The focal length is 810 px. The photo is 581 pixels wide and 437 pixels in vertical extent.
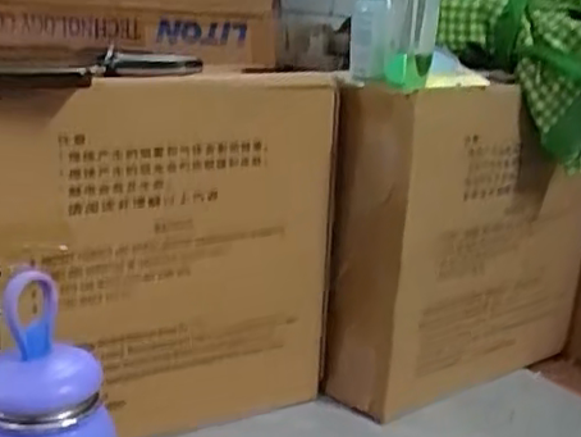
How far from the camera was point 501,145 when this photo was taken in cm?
68.0

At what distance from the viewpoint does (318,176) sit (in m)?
0.647

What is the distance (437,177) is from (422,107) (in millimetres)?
61

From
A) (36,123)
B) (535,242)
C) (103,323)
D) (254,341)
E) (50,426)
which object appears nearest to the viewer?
(50,426)

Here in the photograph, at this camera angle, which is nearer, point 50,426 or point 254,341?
point 50,426

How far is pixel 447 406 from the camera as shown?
715mm

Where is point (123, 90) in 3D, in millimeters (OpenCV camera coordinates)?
(-110, -84, 532)

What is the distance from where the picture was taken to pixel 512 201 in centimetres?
71.3

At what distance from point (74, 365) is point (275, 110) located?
0.289 m

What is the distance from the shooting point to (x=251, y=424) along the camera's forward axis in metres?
0.668

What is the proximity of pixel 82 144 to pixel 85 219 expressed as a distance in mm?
53

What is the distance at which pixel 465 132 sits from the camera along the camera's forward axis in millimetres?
648

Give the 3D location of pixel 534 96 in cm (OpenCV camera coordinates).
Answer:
(20.3, -10.1, 68.2)

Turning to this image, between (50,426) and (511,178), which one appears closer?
(50,426)

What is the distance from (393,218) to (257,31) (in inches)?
11.10

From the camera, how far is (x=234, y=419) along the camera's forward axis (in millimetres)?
667

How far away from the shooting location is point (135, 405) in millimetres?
611

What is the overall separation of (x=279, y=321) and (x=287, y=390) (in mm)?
65

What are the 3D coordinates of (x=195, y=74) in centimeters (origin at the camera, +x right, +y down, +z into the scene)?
(-6.8, -10.2, 58.1)

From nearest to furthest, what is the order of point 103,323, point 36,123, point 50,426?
1. point 50,426
2. point 36,123
3. point 103,323

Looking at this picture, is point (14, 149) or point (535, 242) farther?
point (535, 242)

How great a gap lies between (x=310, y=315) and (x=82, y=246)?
0.214 meters

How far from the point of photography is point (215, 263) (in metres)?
0.621
